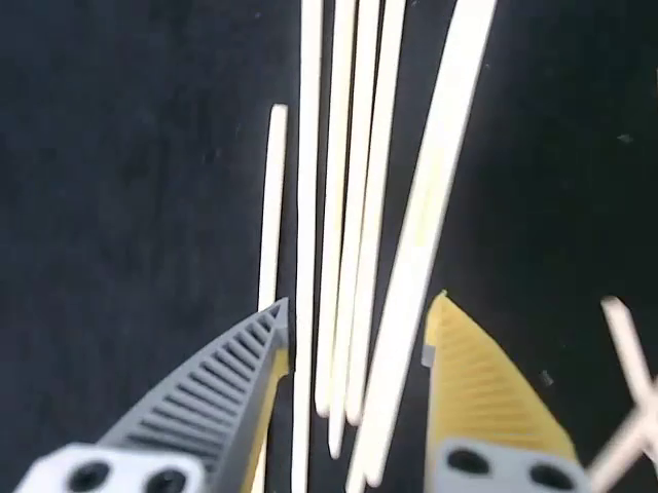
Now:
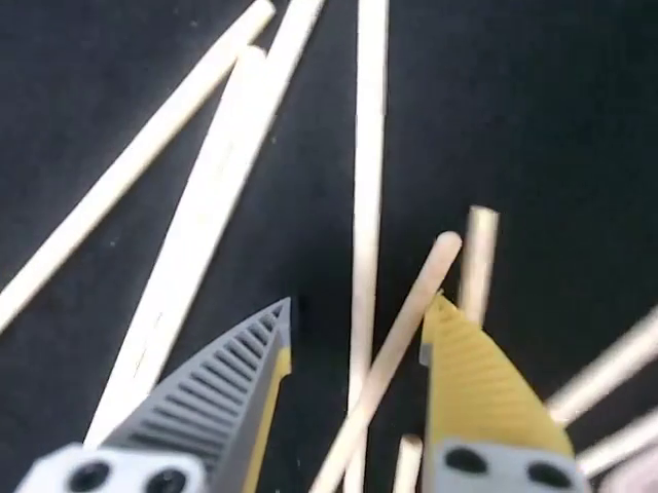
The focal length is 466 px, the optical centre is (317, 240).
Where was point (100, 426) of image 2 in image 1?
[386, 340]
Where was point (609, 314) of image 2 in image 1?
out of view
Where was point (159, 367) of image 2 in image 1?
[425, 277]
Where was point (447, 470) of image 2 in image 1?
on the gripper
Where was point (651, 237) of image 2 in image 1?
out of view
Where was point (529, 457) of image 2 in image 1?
on the gripper
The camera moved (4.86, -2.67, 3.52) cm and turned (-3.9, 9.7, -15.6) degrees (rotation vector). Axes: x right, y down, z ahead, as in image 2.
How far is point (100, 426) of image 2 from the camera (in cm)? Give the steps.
Same point in image 1: (386, 340)
Lens distortion: small
Without the rotation = (386, 340) rotated by (3.9, -9.7, 15.6) degrees = (283, 311)
Disparity in x = 283 - 100 = 183 px
Pixels from centre = 283 - 317 = -34 px
Depth = (focal length * move right - pixels from centre * move ahead) / disparity = (466 * 4.86 - (-34) * 3.52) / 183 = (2264.76 - (-119.68)) / 183 = 2384.44 / 183 = 13.0 cm
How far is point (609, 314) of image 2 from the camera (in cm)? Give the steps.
Same point in image 1: out of view, so can't triangulate
Depth ≈ 12.5 cm
